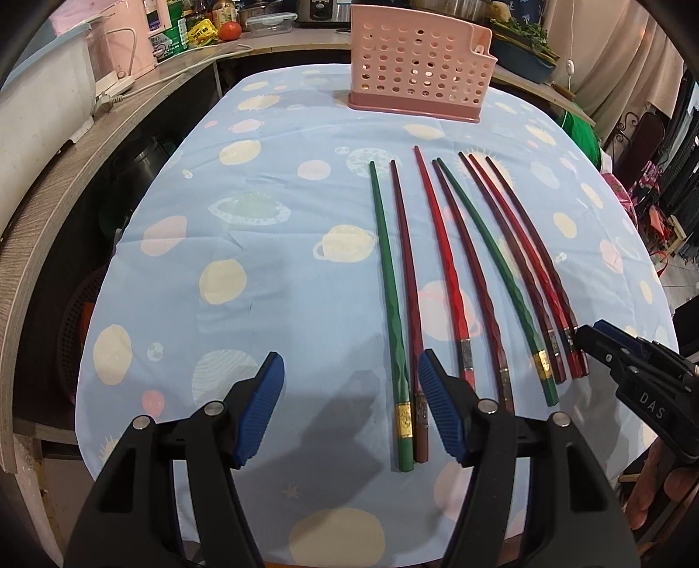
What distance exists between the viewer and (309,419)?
0.128 m

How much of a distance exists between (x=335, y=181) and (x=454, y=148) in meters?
0.146

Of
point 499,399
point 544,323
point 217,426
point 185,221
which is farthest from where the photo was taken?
point 185,221

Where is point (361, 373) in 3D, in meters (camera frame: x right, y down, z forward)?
(0.007, 0.049, 0.142)

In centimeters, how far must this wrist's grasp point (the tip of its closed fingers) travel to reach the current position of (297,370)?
3.3

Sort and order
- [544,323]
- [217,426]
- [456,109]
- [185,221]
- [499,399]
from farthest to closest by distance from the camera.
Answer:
[456,109] → [185,221] → [544,323] → [499,399] → [217,426]

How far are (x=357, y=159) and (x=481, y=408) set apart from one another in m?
0.225

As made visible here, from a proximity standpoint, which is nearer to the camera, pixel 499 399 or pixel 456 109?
pixel 499 399

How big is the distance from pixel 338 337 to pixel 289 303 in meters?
0.037

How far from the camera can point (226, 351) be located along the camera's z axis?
0.143 meters

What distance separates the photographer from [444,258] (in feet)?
0.586

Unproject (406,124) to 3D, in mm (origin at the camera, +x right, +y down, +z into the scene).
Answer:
(67, -186, 271)

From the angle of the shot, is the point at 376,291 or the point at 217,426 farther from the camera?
the point at 376,291

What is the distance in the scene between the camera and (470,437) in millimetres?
64

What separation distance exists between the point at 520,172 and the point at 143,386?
0.397 m

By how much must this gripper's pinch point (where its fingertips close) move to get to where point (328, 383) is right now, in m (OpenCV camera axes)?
(-0.012, 0.019, 0.008)

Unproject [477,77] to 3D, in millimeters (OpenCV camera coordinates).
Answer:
(161, -261, 234)

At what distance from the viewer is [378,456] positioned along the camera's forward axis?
0.120 meters

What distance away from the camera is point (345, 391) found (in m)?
0.137

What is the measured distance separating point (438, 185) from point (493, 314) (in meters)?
0.124

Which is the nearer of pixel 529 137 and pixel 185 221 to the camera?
pixel 185 221

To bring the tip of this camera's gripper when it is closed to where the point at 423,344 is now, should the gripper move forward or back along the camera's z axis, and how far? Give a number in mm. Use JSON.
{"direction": "forward", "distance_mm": 20}

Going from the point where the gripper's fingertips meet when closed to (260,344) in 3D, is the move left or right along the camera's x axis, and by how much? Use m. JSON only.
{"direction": "left", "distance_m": 0.052}

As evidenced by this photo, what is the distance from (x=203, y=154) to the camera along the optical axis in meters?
0.237

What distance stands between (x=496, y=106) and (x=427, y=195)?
341mm

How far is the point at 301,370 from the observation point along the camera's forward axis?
141 millimetres

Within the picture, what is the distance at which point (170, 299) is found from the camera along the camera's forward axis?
15.7 cm
